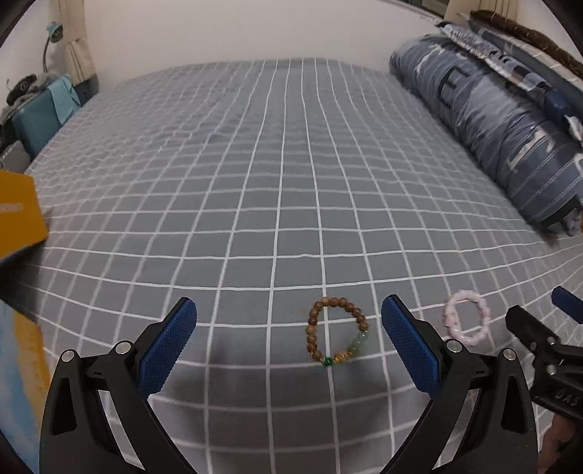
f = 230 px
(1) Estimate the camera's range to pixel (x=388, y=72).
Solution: 761 millimetres
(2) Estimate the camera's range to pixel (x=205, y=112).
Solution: 497 millimetres
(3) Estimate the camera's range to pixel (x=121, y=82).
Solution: 682 millimetres
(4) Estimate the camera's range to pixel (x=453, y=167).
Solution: 410 millimetres
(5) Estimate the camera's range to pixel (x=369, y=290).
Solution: 212 millimetres
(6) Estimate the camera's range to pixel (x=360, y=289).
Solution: 213 millimetres
